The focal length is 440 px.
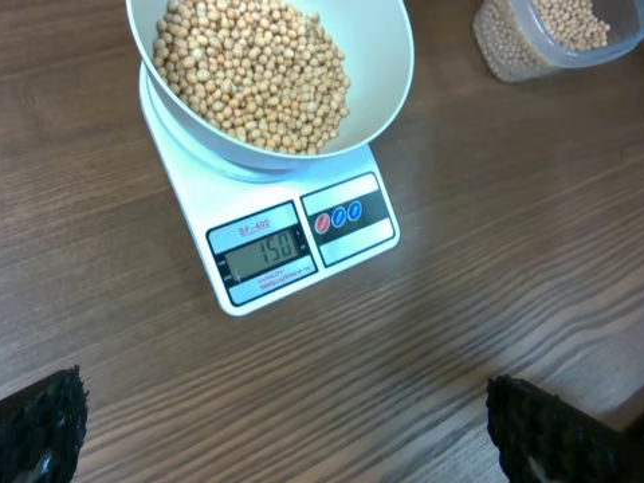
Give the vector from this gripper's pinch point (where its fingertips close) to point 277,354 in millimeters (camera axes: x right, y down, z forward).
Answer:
(-26, 47, 214)

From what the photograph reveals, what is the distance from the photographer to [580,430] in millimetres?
74

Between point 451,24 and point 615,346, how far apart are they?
13.91 inches

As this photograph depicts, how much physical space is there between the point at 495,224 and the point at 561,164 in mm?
116

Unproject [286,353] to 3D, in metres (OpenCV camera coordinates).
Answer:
(-0.026, 0.080, 0.311)

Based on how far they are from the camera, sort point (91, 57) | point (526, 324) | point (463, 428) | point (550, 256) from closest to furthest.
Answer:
point (91, 57)
point (463, 428)
point (526, 324)
point (550, 256)

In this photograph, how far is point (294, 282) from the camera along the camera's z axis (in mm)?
308

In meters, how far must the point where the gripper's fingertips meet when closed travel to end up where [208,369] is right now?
0.213

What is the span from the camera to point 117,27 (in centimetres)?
30.7

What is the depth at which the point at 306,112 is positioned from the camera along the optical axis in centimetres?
29.1

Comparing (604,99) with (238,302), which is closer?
(238,302)

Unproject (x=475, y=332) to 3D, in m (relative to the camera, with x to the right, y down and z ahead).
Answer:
(0.130, 0.077, 0.378)

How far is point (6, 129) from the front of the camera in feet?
0.878

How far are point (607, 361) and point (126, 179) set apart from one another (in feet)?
1.502

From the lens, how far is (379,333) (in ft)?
1.124

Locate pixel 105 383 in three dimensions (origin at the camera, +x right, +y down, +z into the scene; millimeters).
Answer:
(-136, 89, 264)

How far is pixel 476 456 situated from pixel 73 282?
332mm

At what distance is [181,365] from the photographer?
283mm

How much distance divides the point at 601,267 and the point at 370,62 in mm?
325

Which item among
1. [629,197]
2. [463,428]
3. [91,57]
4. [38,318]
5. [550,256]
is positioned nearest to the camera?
[38,318]

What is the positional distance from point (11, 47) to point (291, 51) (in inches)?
7.40

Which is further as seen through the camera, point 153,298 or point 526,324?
point 526,324

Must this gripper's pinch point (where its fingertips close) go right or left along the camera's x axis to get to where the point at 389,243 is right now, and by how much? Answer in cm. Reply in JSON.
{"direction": "right", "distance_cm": 5.9}

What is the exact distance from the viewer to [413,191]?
14.93 inches

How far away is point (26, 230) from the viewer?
0.262 m

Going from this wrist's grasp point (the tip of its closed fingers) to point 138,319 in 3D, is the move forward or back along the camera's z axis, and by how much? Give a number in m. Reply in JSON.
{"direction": "forward", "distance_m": 0.183}
